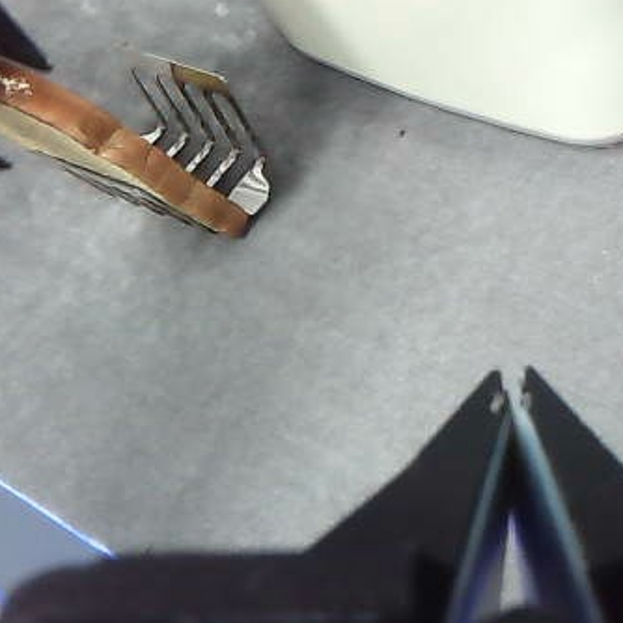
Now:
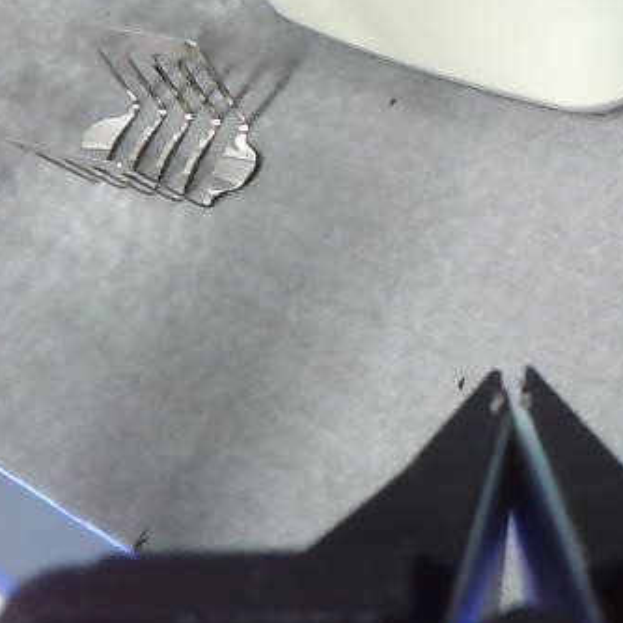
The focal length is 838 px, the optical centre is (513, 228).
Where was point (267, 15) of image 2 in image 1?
[282, 49]
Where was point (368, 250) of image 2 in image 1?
[376, 275]
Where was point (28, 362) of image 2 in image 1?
[38, 380]
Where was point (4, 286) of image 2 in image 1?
[16, 305]
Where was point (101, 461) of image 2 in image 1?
[107, 478]
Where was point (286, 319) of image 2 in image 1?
[294, 341]
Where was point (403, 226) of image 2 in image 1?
[411, 252]
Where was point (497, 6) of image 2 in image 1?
[508, 42]
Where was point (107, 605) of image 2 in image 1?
on the gripper
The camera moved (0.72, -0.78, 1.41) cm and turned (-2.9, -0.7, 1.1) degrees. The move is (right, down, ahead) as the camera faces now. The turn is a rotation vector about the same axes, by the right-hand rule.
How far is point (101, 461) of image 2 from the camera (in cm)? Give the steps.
In image 1: (107, 478)
Lens distortion: small
Corrected for the turn = (107, 478) rotated by (2.9, 0.7, -1.1) degrees = (129, 439)
Disparity in x = 129 - 101 = 28 px
Pixels from centre = 129 - 513 = -384 px
Depth = (focal length * move right - pixels from centre * move ahead) / disparity = (838 * 0.72 - (-384) * 1.41) / 28 = (603.36 - (-541.44)) / 28 = 1144.8 / 28 = 40.9 cm
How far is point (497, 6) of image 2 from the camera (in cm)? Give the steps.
In image 1: (508, 42)
Lens distortion: small
Corrected for the turn = (508, 42) rotated by (2.9, 0.7, -1.1) degrees = (514, -3)
Disparity in x = 514 - 497 = 17 px
Pixels from centre = 514 - 513 = 1 px
Depth = (focal length * move right - pixels from centre * move ahead) / disparity = (838 * 0.72 - 1 * 1.41) / 17 = (603.36 - 1.41) / 17 = 601.95 / 17 = 35.4 cm
